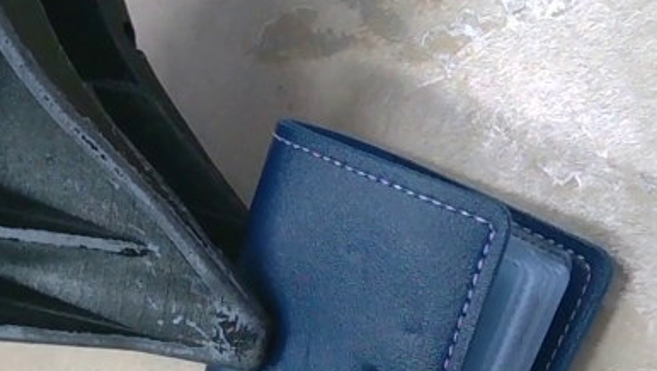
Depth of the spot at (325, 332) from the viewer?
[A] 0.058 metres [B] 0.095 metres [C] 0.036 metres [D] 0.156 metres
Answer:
D
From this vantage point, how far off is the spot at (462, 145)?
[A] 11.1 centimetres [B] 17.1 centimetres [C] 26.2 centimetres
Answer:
B
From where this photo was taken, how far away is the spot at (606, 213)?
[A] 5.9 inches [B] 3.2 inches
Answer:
A
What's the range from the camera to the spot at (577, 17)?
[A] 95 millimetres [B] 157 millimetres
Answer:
B
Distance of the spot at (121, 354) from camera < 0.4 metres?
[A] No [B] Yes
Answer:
B
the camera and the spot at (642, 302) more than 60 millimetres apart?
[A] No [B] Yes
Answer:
B
